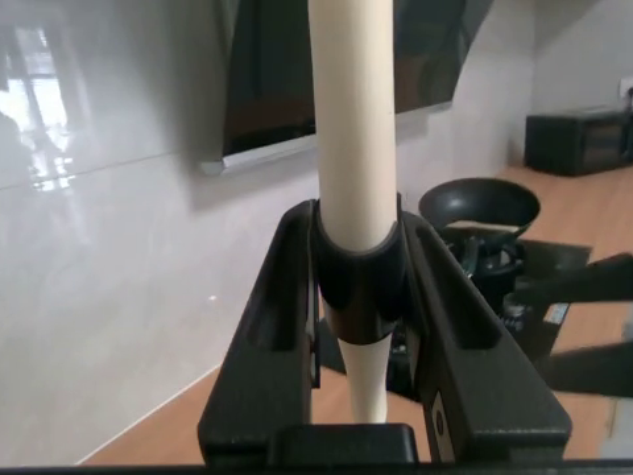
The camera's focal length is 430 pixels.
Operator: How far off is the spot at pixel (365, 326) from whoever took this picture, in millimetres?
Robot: about 101 millimetres
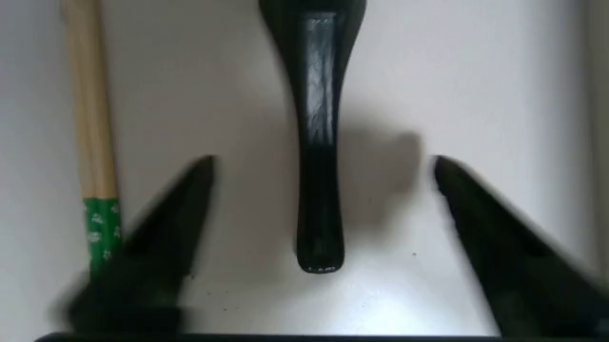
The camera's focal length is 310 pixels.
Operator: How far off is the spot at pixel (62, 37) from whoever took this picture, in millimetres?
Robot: about 140 millimetres
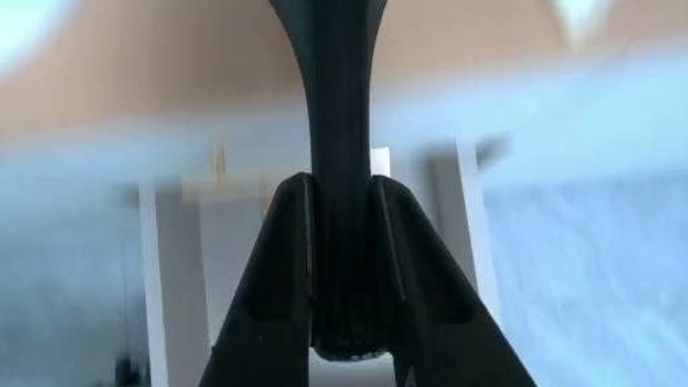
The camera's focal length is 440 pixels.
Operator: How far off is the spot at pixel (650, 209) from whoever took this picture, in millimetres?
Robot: about 945 millimetres
